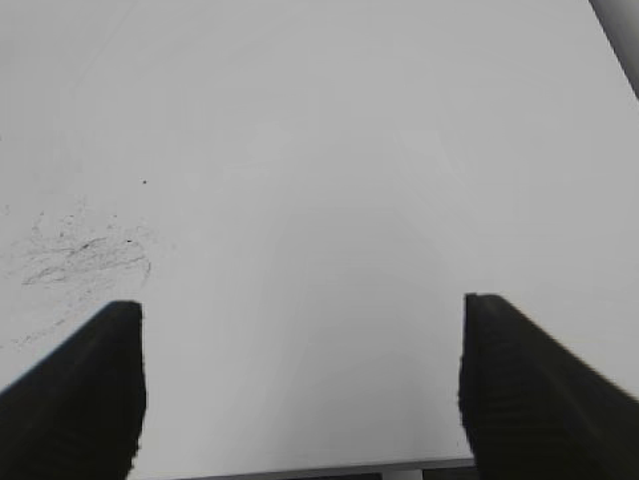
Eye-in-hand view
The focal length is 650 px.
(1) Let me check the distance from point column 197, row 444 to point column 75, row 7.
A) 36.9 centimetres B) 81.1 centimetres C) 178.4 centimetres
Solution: A
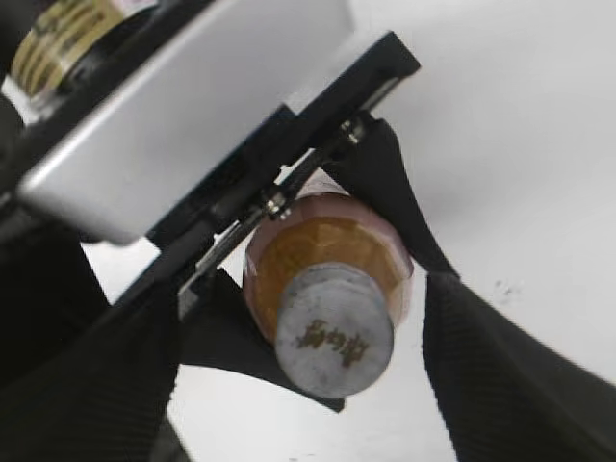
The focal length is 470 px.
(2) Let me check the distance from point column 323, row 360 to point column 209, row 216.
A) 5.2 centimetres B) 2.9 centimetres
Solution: A
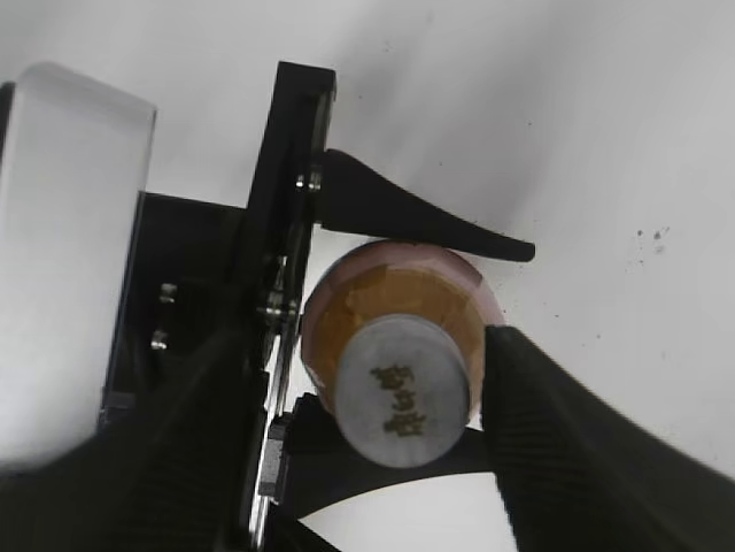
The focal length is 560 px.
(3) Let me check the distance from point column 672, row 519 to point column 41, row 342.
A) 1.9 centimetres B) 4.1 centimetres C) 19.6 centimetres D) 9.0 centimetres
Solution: D
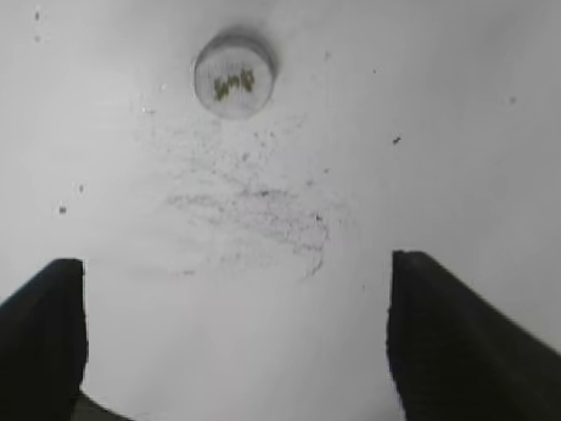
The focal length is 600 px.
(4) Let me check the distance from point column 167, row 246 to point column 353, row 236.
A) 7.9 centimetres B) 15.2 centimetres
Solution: A
